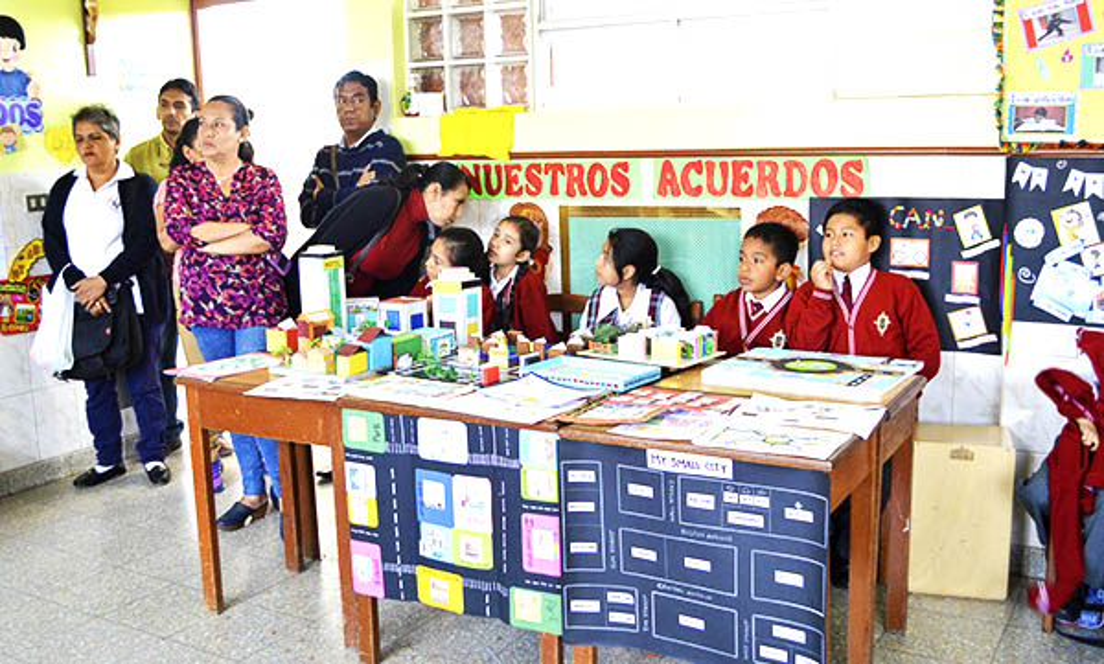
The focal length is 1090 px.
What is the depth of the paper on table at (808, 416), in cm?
262.9
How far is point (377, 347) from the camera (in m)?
3.32
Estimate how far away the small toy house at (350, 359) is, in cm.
324.2
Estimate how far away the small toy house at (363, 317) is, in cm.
380.9
